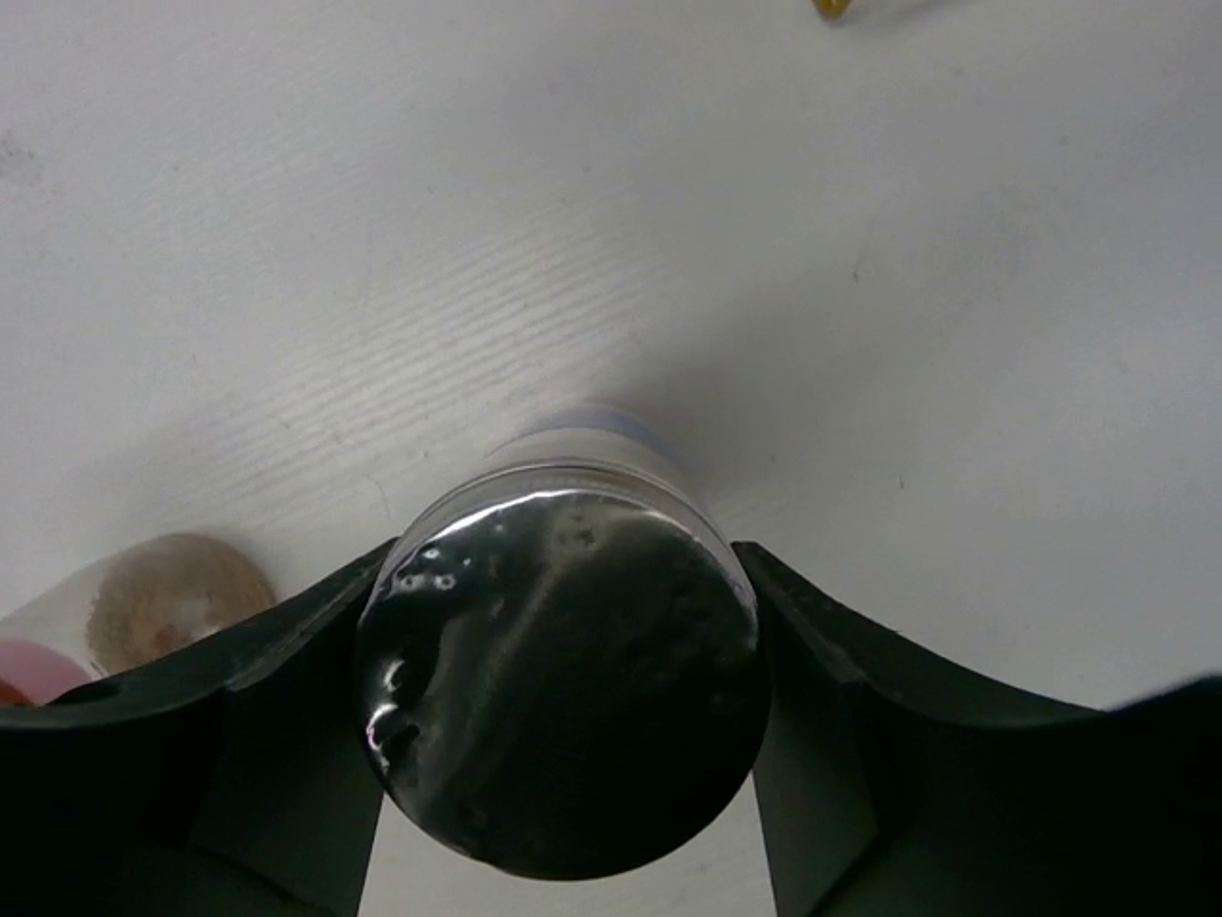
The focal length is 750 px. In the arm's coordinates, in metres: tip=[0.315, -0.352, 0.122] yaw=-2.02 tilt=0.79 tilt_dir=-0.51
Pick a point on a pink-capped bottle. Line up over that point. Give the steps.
Pink-capped bottle: pixel (48, 669)
Where the gripper would land: (575, 556)
Gap right in the picture ≈ -0.116 m
Gap up in the picture ≈ -0.028 m
Picture right, in the arm's axes = (cos(yaw), sin(yaw)) = (cos(-2.02), sin(-2.02)) = (-0.434, -0.901)
Picture up, in the arm's axes = (-sin(yaw), cos(yaw)) = (0.901, -0.434)
Move = gap right × picture right + gap up × picture up = -0.116 × (-0.434, -0.901) + (-0.028) × (0.901, -0.434) = (0.025, 0.117) m
Goal = tip + move = (0.315, -0.352) + (0.025, 0.117) = (0.340, -0.235) m
Length of the move = √(0.025² + 0.117²) = 0.120 m
Lined up before the move (within 0.02 m)? 0.120 ≥ 0.02, so no
